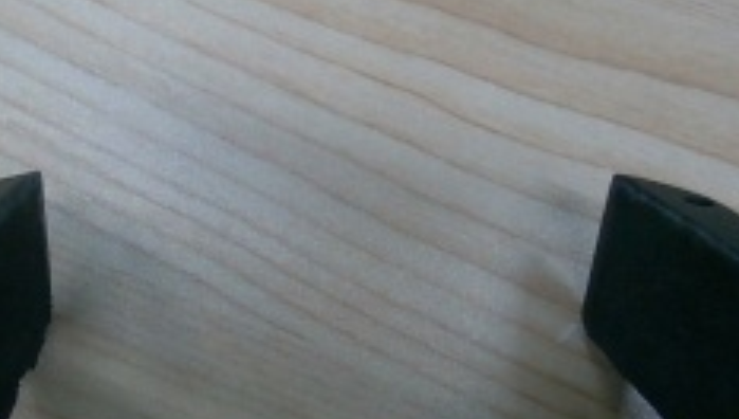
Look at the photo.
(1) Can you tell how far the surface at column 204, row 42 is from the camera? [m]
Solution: 0.123
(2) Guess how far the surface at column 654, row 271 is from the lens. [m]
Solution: 0.085
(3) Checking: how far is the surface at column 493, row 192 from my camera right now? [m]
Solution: 0.117
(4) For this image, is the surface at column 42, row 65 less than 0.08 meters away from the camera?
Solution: no
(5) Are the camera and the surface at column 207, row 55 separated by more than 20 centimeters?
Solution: no
